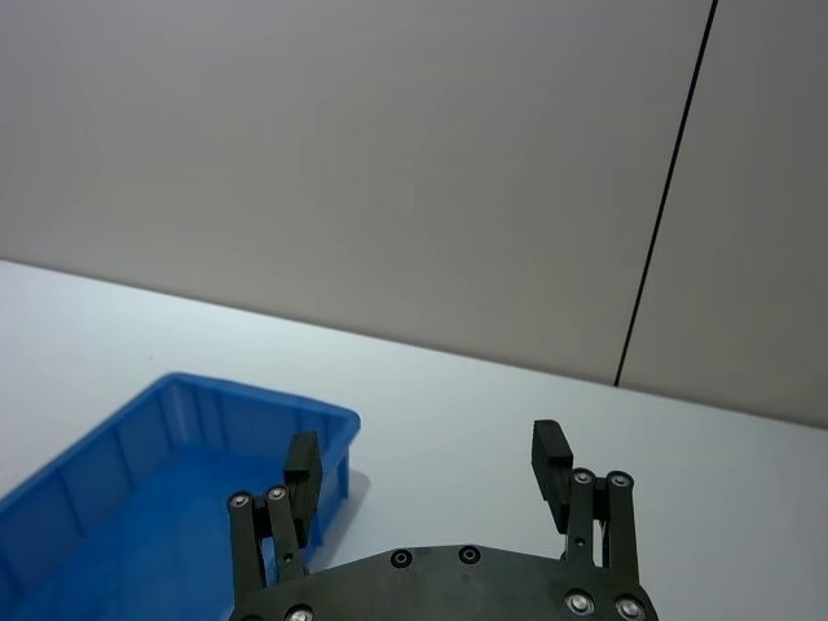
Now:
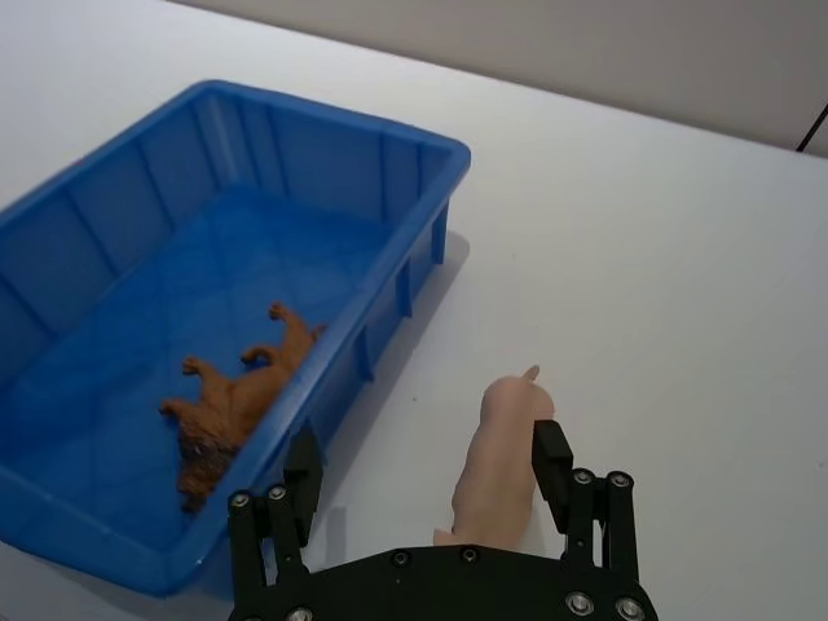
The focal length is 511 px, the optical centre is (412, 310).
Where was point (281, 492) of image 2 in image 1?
on the gripper
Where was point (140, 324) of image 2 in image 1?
[100, 574]
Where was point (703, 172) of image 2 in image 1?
[544, 405]
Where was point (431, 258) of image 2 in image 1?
[338, 493]
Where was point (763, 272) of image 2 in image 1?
hidden
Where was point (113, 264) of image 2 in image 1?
[82, 524]
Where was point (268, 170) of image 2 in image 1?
[213, 433]
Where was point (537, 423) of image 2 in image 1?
on the gripper
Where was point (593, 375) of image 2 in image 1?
hidden
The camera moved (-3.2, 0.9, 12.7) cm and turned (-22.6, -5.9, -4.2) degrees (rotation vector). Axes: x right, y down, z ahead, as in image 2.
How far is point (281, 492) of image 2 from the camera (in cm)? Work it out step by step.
In image 1: it moves with the camera, so can't triangulate
Depth by eye ≈ 14.7 cm
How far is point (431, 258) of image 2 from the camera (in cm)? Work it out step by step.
In image 1: (338, 493)
Lens distortion: small
Corrected for the turn = (338, 493) rotated by (22.6, 5.9, 4.2) degrees = (389, 280)
Parallax in x = 389 - 431 = -42 px
Pixels from centre = 389 - 412 = -23 px
Depth = (focal length · move right - pixels from centre · move ahead) / parallax = (511 · (-3.2) - (-23) · 12.7) / (-42) = (-1635.2 - (-292.1)) / (-42) = -1343.1 / (-42) = 32.0 cm
